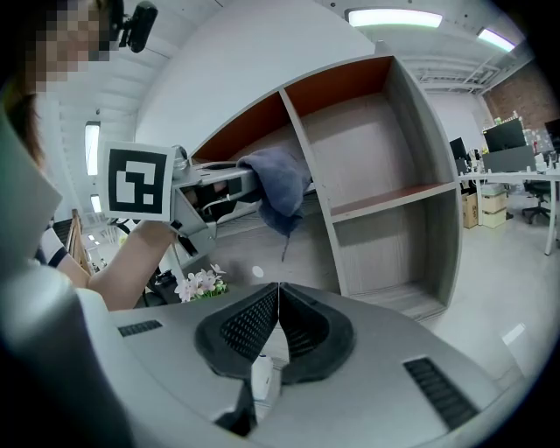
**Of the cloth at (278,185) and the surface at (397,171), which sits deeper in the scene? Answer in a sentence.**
Of the cloth at (278,185) and the surface at (397,171), the one farther from the camera is the surface at (397,171).

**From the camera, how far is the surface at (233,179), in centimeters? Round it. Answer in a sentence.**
The distance from the camera to the surface at (233,179) is 14 cm.

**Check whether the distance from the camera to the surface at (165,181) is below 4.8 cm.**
No.

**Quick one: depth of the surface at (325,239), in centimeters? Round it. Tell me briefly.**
The depth of the surface at (325,239) is 35 cm.

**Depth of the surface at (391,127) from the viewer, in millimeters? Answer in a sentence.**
The surface at (391,127) lies at roughly 229 mm from the camera.

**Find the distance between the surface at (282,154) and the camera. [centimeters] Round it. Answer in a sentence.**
In camera coordinates, the surface at (282,154) has a depth of 18 cm.

